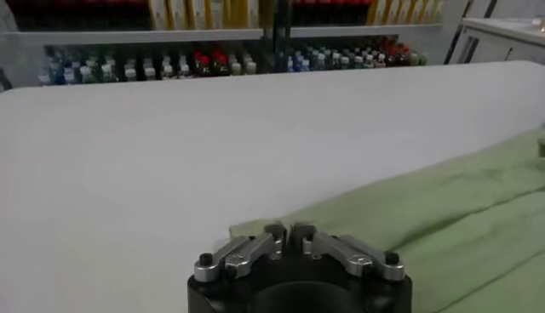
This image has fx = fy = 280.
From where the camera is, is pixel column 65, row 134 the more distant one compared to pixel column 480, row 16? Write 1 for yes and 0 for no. 0
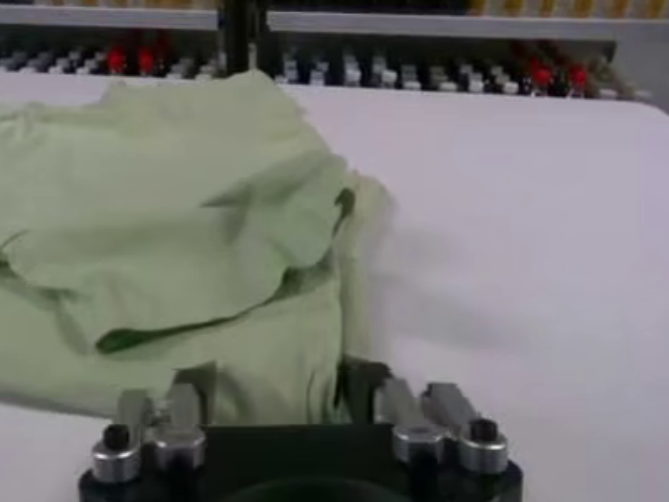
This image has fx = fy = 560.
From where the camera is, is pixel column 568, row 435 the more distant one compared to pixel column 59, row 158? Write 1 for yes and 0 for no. 0
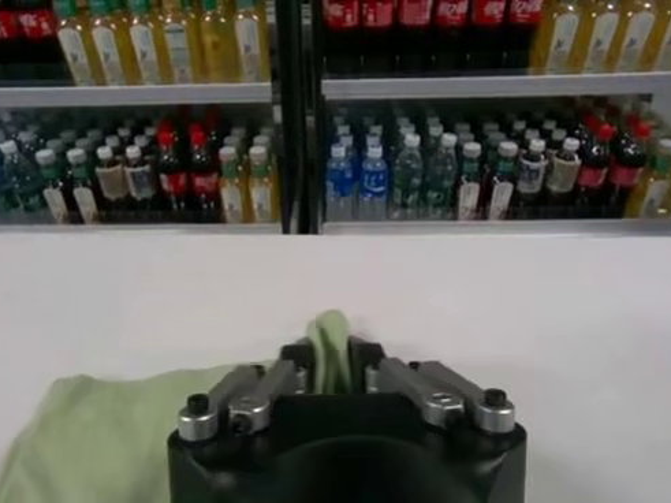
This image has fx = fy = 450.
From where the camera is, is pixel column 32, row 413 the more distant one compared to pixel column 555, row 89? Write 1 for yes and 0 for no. 0
